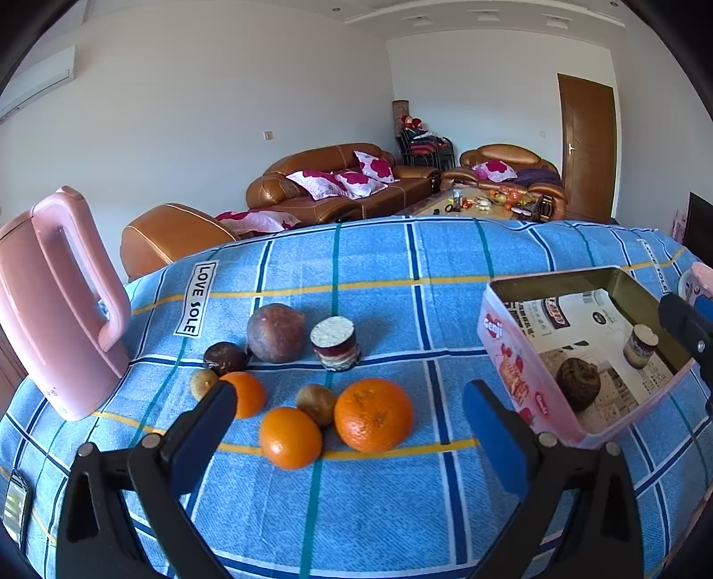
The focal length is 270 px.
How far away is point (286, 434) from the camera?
0.14 meters

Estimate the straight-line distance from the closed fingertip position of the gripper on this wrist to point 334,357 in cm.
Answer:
6.8

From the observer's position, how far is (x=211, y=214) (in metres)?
2.02

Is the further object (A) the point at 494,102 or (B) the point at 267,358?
(A) the point at 494,102

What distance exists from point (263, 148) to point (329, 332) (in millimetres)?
2613

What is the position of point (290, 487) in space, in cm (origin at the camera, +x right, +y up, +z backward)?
(-3.4, -10.8, -13.2)

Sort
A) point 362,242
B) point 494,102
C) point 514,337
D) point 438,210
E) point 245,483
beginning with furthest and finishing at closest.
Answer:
point 494,102, point 438,210, point 362,242, point 514,337, point 245,483

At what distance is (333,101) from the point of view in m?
2.61

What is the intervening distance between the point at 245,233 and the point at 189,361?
1129 millimetres

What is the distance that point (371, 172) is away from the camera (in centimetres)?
262.8

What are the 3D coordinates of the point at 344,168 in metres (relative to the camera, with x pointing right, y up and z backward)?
(-0.042, 1.424, -2.594)

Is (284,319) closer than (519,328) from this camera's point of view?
No

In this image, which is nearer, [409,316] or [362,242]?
[409,316]

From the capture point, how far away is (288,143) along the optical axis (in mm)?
2383

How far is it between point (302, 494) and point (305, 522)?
0.02m

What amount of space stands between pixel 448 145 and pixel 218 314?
13.594ft

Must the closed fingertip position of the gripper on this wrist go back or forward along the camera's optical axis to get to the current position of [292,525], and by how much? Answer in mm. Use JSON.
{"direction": "back", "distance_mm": 19}

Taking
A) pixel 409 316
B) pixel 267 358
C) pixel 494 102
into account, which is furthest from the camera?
pixel 494 102

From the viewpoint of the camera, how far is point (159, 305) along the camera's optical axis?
27.8 centimetres

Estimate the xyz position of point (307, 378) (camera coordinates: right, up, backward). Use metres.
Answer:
(-0.032, -0.057, -0.205)

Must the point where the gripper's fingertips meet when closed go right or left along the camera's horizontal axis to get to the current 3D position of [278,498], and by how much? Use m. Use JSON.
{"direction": "left", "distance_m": 0.040}

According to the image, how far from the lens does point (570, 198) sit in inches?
107.60

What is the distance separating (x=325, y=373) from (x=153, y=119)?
2349mm

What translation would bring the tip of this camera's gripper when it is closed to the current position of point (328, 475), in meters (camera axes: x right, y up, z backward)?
(-0.012, -0.065, -0.007)

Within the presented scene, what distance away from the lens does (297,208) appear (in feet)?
6.08

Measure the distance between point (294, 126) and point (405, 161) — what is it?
5.929 ft

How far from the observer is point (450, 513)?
0.344 ft
